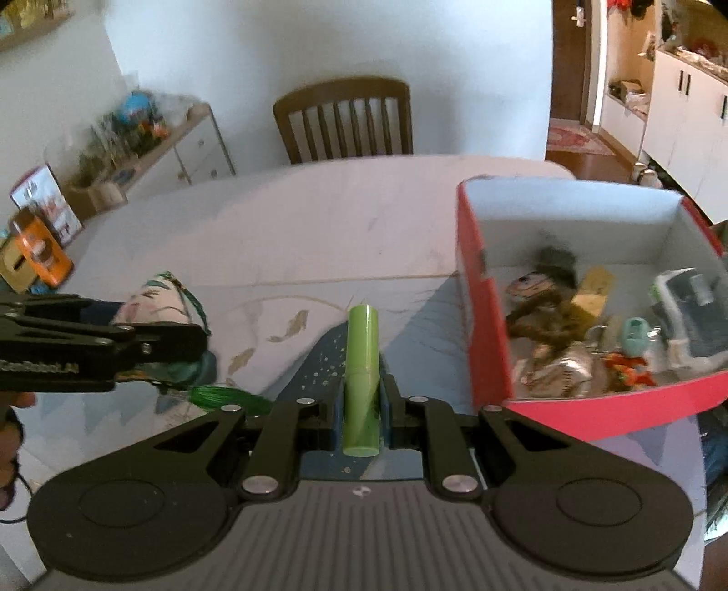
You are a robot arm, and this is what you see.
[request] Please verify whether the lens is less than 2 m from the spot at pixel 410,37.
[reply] Yes.
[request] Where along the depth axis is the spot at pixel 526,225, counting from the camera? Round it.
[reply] Approximately 31 cm.
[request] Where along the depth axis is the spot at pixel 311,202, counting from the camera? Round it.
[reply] Approximately 50 cm.
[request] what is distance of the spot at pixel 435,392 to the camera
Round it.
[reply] Approximately 28 cm.
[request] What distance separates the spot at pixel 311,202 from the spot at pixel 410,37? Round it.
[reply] Approximately 86 cm.
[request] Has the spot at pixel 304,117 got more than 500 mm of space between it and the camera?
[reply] Yes.
